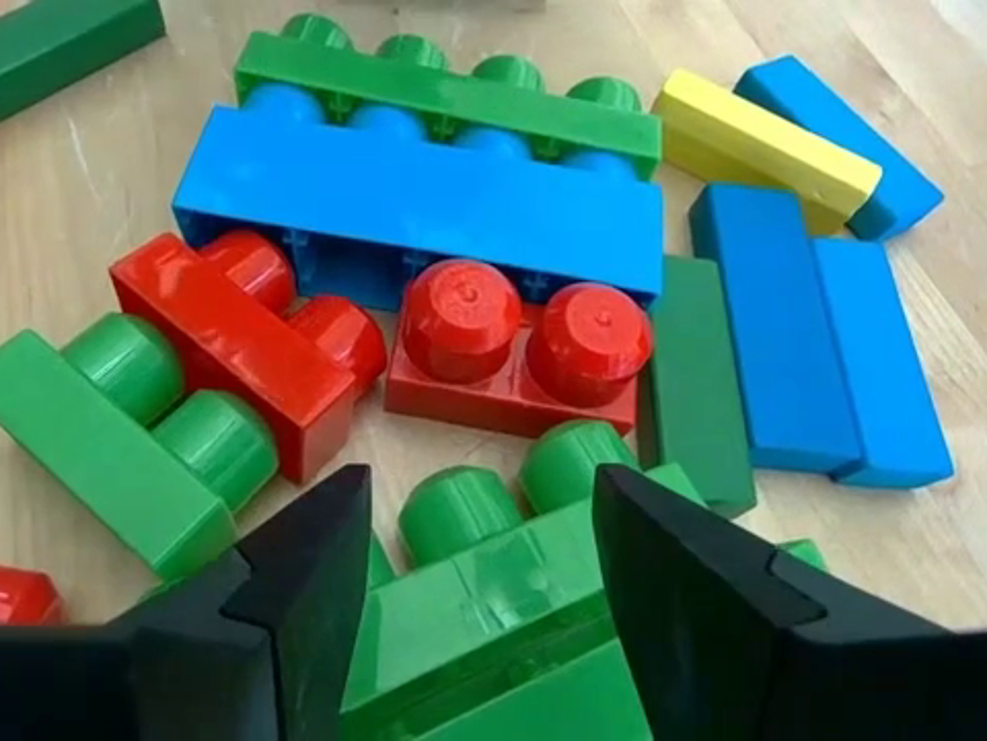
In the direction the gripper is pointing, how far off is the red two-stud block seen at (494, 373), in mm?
roughly 59 mm

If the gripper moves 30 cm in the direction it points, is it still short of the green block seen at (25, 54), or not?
no

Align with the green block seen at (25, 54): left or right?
left

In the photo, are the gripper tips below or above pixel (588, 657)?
above

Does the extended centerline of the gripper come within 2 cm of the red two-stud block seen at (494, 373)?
yes

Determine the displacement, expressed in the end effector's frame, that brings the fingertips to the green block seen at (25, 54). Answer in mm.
left: 137 mm / up: 77 mm / forward: 136 mm

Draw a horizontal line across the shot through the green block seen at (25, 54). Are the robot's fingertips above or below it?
below

